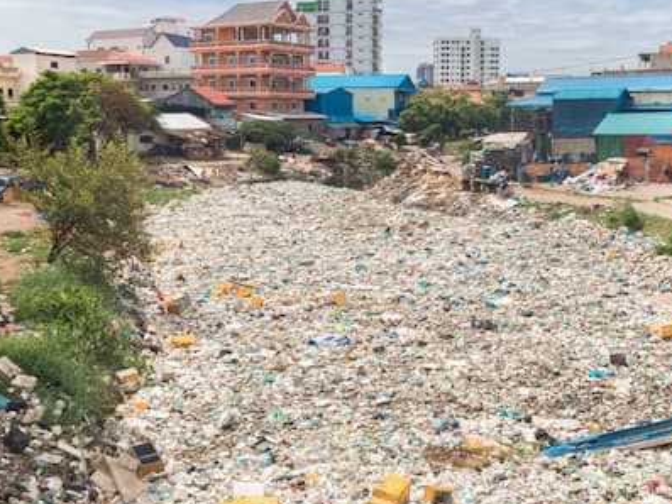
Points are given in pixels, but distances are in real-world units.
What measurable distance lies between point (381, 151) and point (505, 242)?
29.3 metres

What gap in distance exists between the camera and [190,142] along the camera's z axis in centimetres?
4926

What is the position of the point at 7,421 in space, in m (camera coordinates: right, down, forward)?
(-3.89, 2.01, 10.08)

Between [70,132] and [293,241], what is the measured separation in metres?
15.5

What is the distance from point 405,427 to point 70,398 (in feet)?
14.7

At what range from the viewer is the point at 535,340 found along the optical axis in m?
15.6

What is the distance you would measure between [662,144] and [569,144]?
7371 mm

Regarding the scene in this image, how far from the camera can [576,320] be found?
17.0 metres

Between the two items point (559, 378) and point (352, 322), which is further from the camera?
point (352, 322)

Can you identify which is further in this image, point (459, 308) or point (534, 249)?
point (534, 249)

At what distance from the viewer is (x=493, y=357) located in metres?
14.6

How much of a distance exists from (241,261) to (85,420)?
12.5 meters

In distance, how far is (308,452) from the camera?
10.8m

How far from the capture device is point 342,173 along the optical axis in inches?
1999

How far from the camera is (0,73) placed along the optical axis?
5396 cm

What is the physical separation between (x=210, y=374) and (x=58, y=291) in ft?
10.7

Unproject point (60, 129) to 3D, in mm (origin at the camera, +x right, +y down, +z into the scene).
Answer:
(-12114, -5394, 36815)

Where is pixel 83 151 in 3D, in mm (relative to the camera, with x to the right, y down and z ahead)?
(-5271, -2108, 17546)

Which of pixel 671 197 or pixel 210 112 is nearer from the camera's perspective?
pixel 671 197

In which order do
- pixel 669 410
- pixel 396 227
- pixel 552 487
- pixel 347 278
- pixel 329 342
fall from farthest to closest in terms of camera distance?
pixel 396 227, pixel 347 278, pixel 329 342, pixel 669 410, pixel 552 487

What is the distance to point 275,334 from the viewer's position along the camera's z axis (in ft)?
53.1

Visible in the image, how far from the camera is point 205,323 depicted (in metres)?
17.2

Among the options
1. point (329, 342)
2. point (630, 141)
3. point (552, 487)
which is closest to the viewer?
point (552, 487)
